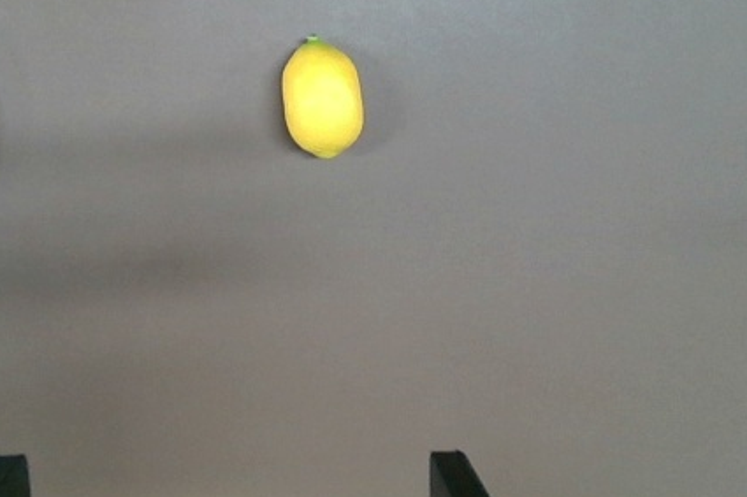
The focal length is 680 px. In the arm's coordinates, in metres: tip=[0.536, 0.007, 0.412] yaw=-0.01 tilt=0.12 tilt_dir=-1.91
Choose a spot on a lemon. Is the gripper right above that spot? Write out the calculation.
Lemon: pixel (320, 88)
Going straight down, the gripper lands at: (278, 171)
Offset right in the image ≈ 0.032 m
Offset up in the image ≈ 0.070 m
Image right, in the arm's axes = (cos(yaw), sin(yaw)) = (cos(-0.01), sin(-0.01)) = (1.000, -0.010)
Image up, in the arm's axes = (-sin(yaw), cos(yaw)) = (0.010, 1.000)
Move = offset right × image right + offset up × image up = 0.032 × (1.000, -0.010) + 0.070 × (0.010, 1.000) = (0.033, 0.070) m
Goal = tip + move = (0.536, 0.007) + (0.033, 0.070) = (0.569, 0.077) m
Length of the move = √(0.033² + 0.070²) = 0.077 m
Lined up (within 0.02 m)? 0.077 ≥ 0.02, so no
